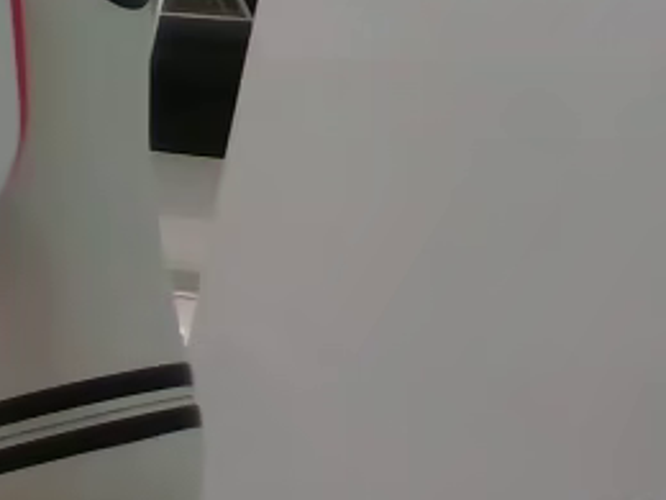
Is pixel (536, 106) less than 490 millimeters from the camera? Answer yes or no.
no
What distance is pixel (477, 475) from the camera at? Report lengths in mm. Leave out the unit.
741
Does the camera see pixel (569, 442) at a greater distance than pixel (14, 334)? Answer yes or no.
yes
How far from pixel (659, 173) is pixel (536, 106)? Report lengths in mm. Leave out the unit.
70
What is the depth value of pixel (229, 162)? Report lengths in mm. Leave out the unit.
800
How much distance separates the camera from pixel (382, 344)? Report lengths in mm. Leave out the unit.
763
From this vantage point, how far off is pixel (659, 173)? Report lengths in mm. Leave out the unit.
762
